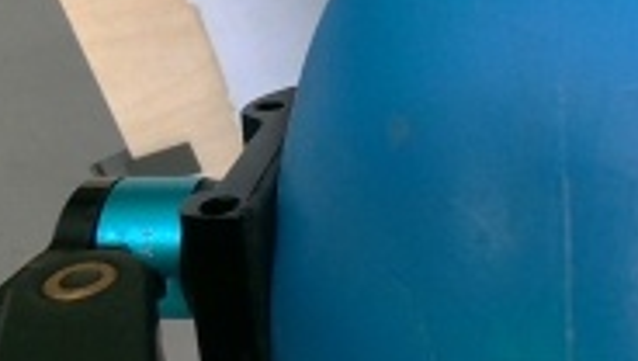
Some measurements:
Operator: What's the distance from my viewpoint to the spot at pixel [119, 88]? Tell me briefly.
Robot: 19 in, roughly.
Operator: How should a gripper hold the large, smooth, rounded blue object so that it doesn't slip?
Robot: Grip it firmly and evenly.
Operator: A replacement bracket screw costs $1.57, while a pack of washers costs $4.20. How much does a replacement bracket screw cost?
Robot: A replacement bracket screw costs $1.57.
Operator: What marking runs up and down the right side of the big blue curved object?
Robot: A thin, pale line runs up and down it.
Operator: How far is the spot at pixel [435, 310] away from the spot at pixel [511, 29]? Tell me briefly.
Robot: I'd say 1 in.
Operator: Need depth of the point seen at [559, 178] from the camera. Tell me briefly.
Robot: It's 3 in away.
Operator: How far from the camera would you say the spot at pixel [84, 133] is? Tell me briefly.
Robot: Somewhere near 50 in.
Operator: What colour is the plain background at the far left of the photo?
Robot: The background at the far left is grey.
